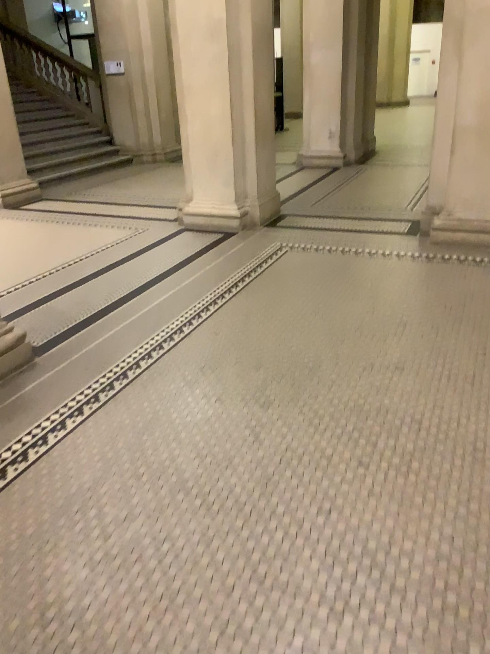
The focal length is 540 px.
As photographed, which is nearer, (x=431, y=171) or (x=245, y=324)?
(x=245, y=324)

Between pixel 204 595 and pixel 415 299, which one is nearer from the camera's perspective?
pixel 204 595

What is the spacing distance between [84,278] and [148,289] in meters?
0.66

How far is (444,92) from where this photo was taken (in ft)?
15.1

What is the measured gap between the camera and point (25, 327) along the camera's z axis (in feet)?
12.0

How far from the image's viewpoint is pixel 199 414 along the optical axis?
8.81 feet

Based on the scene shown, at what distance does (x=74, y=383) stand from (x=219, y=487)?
1228 millimetres

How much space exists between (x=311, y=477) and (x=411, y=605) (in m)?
0.64

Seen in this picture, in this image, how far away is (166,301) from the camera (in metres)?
4.03

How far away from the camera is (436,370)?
2936 millimetres

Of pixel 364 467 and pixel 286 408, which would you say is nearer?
pixel 364 467

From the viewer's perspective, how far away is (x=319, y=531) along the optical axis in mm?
1946

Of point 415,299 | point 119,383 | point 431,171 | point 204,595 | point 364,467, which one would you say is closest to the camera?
point 204,595

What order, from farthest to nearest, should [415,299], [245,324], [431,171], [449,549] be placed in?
[431,171] → [415,299] → [245,324] → [449,549]

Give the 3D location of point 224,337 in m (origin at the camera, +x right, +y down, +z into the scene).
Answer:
(-0.12, 0.11, 3.46)

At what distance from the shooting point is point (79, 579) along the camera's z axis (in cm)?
180

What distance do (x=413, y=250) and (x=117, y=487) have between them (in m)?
3.54

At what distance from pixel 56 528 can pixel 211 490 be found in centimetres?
60

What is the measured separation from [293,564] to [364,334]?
1.81 m

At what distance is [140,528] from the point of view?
78.6 inches

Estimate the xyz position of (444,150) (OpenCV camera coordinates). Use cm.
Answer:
(177, -149, 477)

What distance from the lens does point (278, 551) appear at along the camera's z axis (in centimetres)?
187

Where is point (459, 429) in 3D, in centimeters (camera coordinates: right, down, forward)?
(98, 50, 246)
